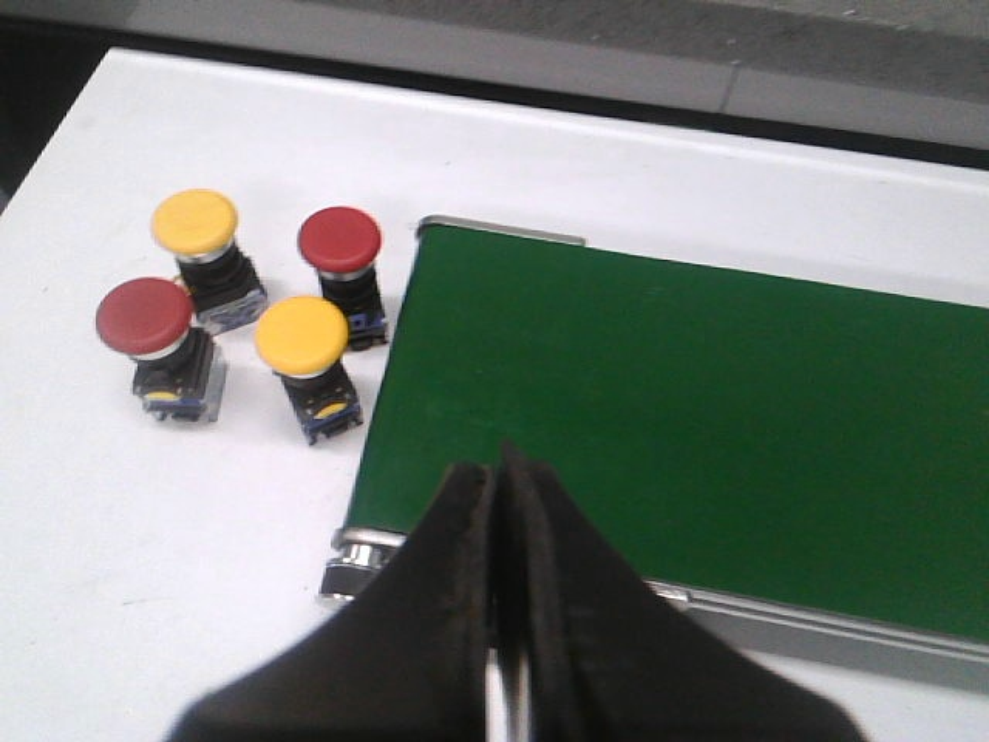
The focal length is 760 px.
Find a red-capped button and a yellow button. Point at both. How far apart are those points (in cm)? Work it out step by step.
Red-capped button: at (142, 317), depth ≈ 31.4 cm
Yellow button: at (303, 333), depth ≈ 31.5 cm
Offset in the image plane ≈ 6.6 cm
Depth offset = 31.5 - 31.4 = 0.1 cm
Straight-line distance = sqrt(offset in the image plane^2 + depth offset^2) = sqrt(6.6^2 + 0.1^2) = 6.6 cm
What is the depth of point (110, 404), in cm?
37.3
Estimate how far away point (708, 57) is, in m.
0.454
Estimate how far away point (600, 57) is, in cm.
46.7
